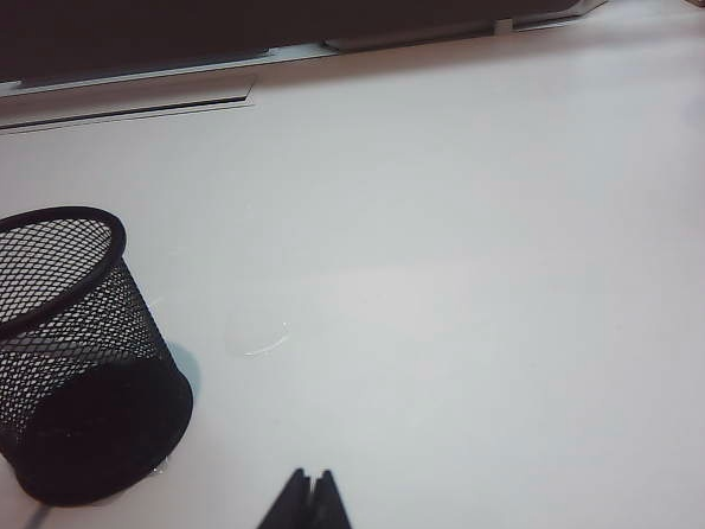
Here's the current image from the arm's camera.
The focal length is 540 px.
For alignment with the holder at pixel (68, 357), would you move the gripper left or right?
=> left
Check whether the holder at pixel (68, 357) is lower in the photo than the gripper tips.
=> no
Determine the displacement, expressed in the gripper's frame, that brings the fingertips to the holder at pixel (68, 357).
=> 107 mm to the left, 51 mm down, 98 mm forward
